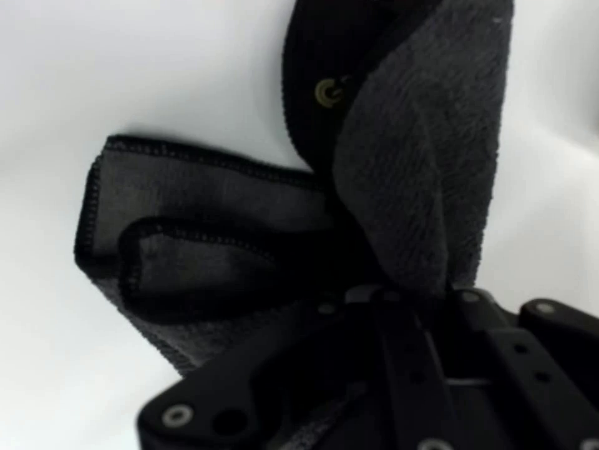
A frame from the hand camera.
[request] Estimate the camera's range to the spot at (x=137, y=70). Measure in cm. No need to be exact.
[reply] 18
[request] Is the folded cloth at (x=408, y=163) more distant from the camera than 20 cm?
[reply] No
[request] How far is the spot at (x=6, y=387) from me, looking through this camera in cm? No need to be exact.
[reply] 19
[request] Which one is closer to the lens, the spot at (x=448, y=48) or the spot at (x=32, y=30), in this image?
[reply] spot at (x=448, y=48)
